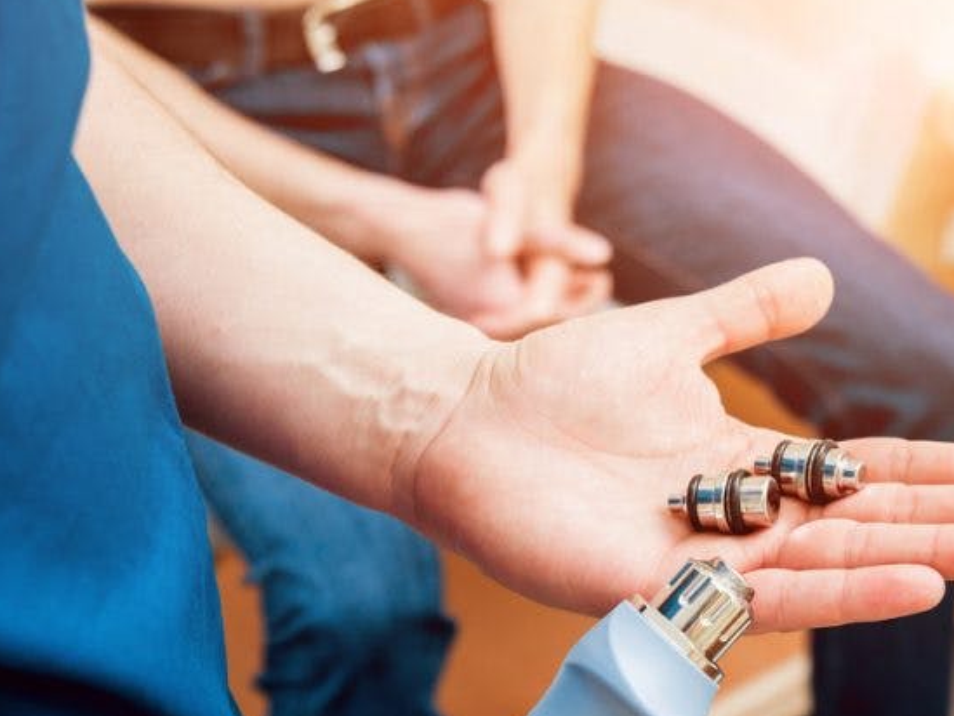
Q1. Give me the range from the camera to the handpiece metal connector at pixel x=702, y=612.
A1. Around 70.6 centimetres.

